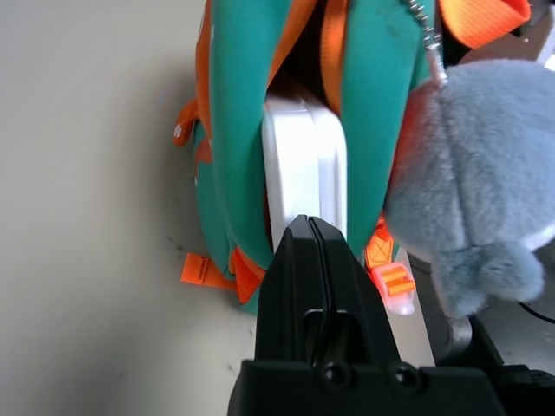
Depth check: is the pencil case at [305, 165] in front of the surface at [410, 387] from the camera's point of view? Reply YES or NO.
NO.

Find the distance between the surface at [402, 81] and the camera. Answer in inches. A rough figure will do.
5 in.

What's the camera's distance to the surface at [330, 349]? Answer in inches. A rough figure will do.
3 in.

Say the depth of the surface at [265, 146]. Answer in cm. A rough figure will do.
13 cm.

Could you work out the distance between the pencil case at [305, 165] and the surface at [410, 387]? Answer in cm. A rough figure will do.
9 cm.

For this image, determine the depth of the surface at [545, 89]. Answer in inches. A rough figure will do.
5 in.

